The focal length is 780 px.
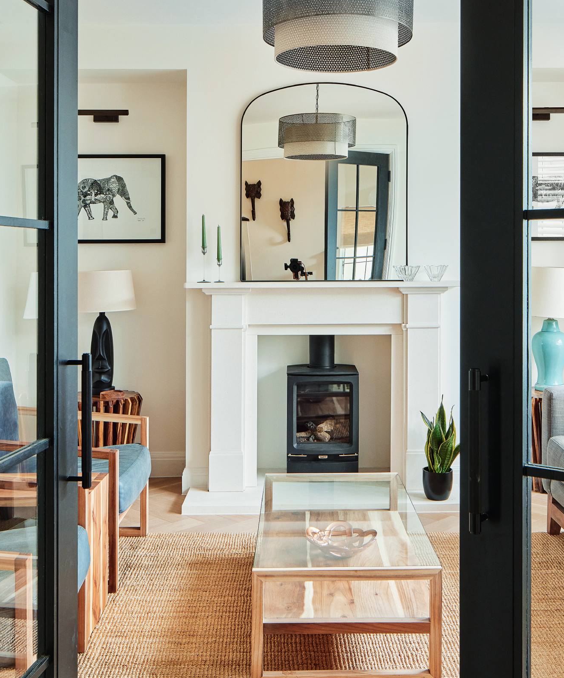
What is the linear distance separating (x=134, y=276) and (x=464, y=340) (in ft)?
13.4

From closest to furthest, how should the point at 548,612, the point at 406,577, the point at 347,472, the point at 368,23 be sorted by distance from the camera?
the point at 548,612
the point at 406,577
the point at 368,23
the point at 347,472

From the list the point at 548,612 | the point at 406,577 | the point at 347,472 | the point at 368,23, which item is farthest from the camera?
the point at 347,472

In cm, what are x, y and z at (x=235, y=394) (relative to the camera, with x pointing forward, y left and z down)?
(464, 27, 33)

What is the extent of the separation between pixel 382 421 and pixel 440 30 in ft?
7.93

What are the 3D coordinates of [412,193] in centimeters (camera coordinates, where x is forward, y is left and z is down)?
(466, -78, -87)

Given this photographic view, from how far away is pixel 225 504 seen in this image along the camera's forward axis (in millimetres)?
4439

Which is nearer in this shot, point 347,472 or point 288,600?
point 288,600

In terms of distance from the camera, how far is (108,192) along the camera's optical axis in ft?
16.7

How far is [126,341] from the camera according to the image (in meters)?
5.19

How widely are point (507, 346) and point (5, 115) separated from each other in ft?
2.74

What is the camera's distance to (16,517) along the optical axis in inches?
49.8

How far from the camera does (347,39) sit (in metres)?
2.91

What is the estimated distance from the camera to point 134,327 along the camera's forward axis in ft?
17.0

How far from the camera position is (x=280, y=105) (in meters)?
4.67

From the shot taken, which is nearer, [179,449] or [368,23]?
[368,23]

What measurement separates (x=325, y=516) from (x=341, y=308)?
1.80 m

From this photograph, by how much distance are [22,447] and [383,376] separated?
3906 millimetres

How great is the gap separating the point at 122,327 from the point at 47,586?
12.8 feet

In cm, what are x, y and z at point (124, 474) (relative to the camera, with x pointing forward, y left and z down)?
(329, 65, 56)

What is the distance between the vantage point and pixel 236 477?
4.63m

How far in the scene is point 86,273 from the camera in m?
4.61

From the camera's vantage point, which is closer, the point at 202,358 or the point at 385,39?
the point at 385,39
